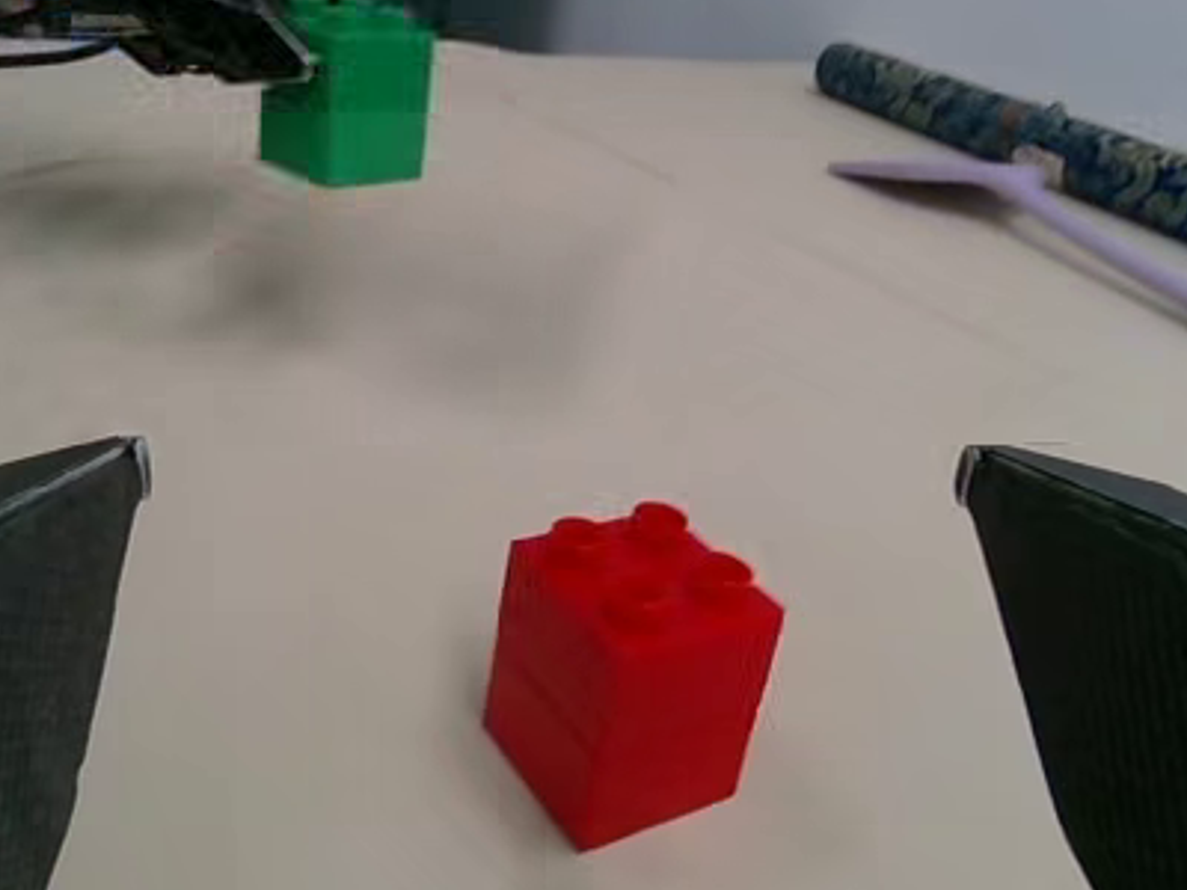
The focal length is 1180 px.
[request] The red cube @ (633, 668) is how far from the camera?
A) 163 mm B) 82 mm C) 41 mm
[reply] A)
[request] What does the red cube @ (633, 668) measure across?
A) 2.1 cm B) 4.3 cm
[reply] B)
